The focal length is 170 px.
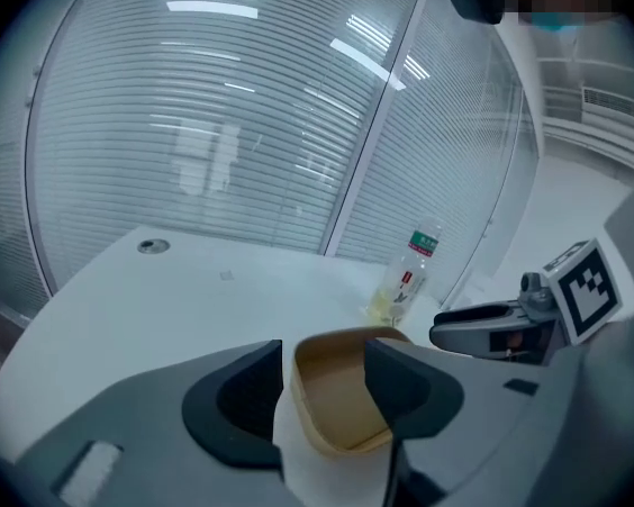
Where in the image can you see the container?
[343,405]

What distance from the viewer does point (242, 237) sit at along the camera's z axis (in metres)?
0.438

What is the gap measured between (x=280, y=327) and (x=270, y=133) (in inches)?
16.16

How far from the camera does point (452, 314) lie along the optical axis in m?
0.165

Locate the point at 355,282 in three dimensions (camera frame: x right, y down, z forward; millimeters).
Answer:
(98, 74, 416)

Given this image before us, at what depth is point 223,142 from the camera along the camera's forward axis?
32.2cm

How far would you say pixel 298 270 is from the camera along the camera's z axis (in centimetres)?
37.7

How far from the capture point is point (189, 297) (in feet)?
0.655

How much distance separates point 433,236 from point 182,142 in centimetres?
52.6

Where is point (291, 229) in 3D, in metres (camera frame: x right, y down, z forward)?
(-0.072, -0.067, 0.477)

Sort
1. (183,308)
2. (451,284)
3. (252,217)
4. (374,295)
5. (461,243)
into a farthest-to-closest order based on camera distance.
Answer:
(451,284), (461,243), (252,217), (374,295), (183,308)

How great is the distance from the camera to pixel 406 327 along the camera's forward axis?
0.299 meters

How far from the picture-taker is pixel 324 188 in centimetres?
45.2

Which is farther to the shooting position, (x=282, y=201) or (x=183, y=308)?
(x=282, y=201)

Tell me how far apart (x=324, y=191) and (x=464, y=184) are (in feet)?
2.279

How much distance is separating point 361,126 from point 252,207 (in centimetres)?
36.8

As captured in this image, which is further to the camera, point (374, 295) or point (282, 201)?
point (282, 201)

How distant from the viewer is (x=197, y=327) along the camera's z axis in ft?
0.546
